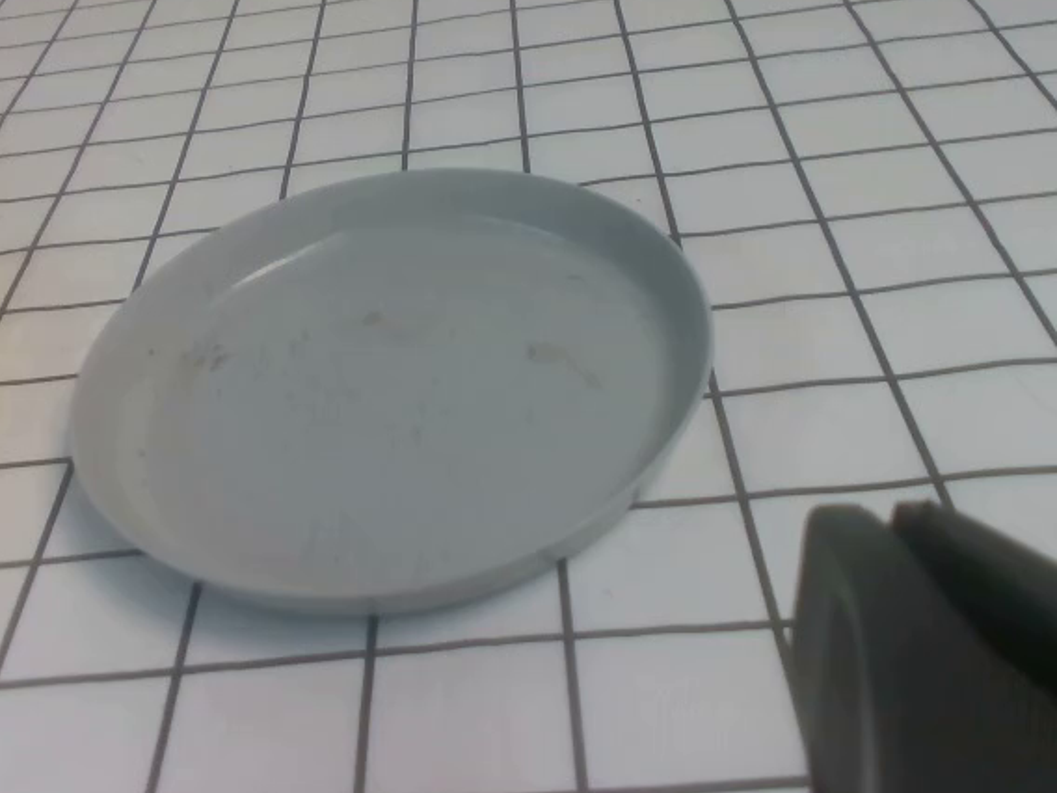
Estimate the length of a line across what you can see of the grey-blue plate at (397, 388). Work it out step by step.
True size ≈ 18.3 cm
Edge pixels: (73, 404), (705, 380)
Size in pixels = √((705 - 73)² + (404 - 380)²) = 632 px
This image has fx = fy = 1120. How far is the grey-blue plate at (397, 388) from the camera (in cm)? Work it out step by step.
Distance from the camera = focal length × true size / size in pixels = 1120 × 18.3 / 632 = 32.4 cm
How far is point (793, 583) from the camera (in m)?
0.274
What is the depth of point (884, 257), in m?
0.364
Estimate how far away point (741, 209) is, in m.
0.393
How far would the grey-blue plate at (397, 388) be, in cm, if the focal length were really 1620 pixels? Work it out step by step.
Distance from the camera = focal length × true size / size in pixels = 1620 × 18.3 / 632 = 46.9 cm
